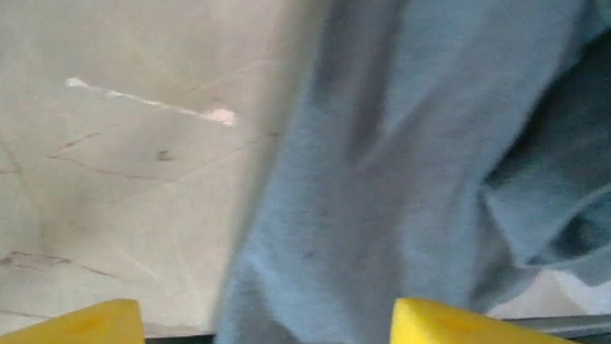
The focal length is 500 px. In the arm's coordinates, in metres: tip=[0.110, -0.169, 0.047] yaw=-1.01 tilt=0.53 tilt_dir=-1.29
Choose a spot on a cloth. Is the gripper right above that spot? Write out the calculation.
Cloth: pixel (397, 212)
Where the gripper would land: (199, 222)
Error right in the picture ~ 0.061 m
Error up in the picture ~ -0.022 m, after correcting for the viewing angle (in raw pixels, the point is above the landing spot)
Picture right, in the arm's axes = (cos(yaw), sin(yaw)) = (cos(-1.01), sin(-1.01)) = (0.532, -0.847)
Picture up, in the arm's axes = (-sin(yaw), cos(yaw)) = (0.847, 0.532)
Move = error right * picture right + error up * picture up = 0.061 * (0.532, -0.847) + (-0.022) * (0.847, 0.532) = (0.014, -0.063) m
Goal = tip + move = (0.110, -0.169) + (0.014, -0.063) = (0.124, -0.232) m
Distance to move = sqrt(0.014**2 + (-0.063)**2) = 0.065 m
Lined up (within 0.02 m)? 0.065 >= 0.02, so no
